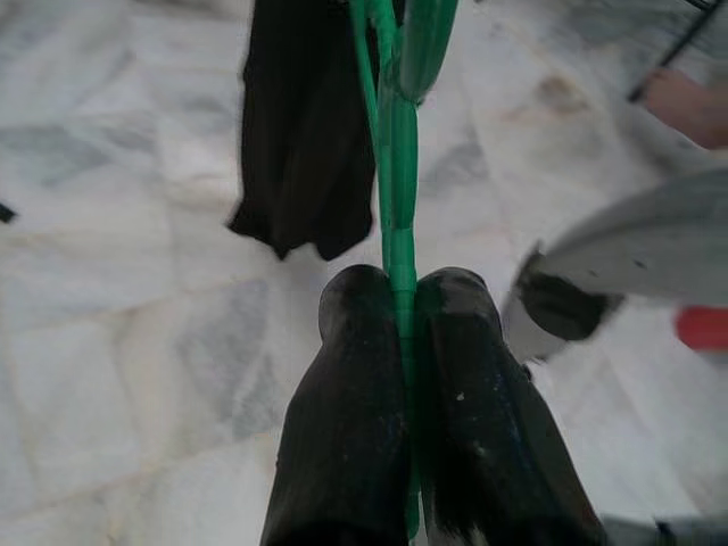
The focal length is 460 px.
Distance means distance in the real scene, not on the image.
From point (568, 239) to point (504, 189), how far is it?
563mm

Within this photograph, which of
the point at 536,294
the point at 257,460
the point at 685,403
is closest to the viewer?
the point at 536,294

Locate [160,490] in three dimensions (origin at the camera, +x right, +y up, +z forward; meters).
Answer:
(-0.310, -0.322, 0.685)

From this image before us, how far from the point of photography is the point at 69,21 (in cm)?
85.0

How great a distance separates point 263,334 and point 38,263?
0.39 meters

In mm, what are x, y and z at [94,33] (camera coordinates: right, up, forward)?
(-510, 460, 849)

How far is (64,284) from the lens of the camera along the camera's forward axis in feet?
2.45

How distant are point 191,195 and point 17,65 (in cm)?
39.9

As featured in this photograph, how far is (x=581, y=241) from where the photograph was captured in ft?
1.10

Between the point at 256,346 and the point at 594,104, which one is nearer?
the point at 256,346

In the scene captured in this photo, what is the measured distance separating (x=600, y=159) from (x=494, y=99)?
251 mm

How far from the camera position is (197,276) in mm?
769

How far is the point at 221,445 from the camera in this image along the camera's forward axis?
2.332 ft

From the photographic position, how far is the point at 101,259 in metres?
0.76

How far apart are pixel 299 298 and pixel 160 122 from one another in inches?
16.33

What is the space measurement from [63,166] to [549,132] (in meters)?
0.92

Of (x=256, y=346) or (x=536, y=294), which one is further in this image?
(x=256, y=346)

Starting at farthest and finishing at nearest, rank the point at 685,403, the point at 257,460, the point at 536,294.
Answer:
the point at 685,403, the point at 257,460, the point at 536,294

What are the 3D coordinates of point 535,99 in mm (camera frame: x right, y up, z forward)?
(355, 374, 950)

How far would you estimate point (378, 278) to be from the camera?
0.291 feet

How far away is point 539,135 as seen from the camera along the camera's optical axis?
0.93 meters

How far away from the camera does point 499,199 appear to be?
2.880ft
